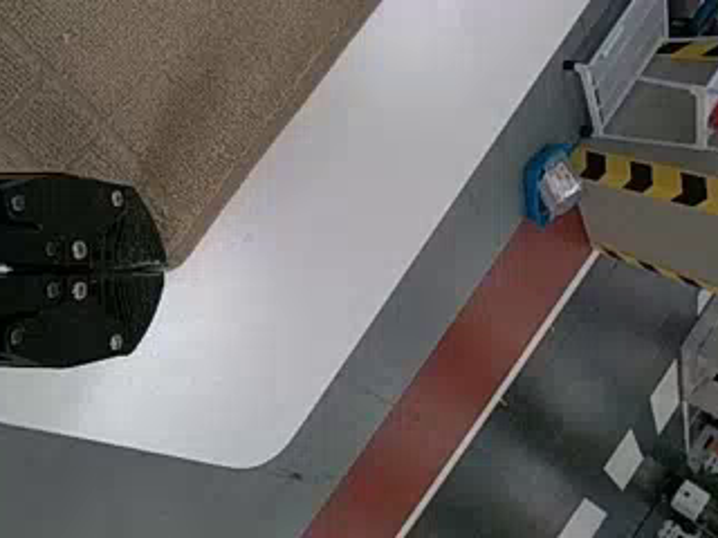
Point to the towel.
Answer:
(171, 101)

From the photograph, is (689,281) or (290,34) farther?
(689,281)

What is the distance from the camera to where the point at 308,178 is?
32.5cm

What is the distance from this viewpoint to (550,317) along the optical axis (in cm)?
283.7

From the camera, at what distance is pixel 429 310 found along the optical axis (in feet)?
6.484

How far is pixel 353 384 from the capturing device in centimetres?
182.7

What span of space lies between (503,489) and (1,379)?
384.9cm

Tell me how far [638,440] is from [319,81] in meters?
7.283

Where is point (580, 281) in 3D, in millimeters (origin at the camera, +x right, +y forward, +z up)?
(1285, 2923, -72)

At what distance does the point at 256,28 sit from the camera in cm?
27.9

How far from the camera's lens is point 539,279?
254.6cm

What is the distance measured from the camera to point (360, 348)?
1774mm

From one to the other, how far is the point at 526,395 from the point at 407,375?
136.4 centimetres

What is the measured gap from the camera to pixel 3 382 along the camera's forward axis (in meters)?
0.244

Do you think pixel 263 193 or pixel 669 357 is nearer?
pixel 263 193

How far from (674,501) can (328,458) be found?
1202.6cm

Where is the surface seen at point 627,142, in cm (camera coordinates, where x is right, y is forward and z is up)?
(111.1, 208.4, 52.8)

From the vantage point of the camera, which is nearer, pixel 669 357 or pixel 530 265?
pixel 530 265
